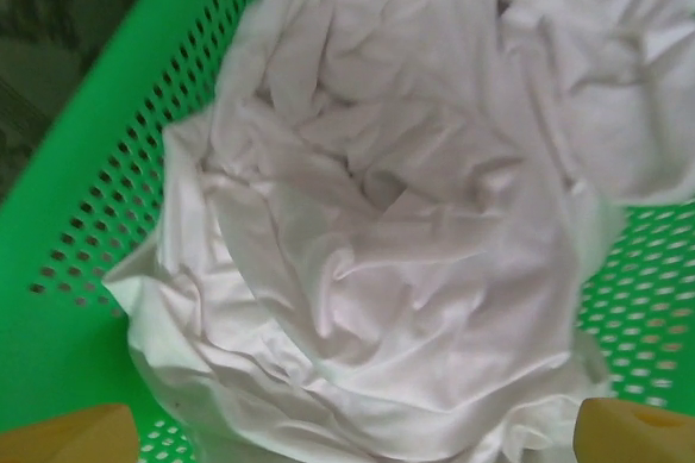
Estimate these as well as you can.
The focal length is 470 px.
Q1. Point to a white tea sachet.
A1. I can't spot any white tea sachet.

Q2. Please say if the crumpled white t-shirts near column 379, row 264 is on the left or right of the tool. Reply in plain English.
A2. right

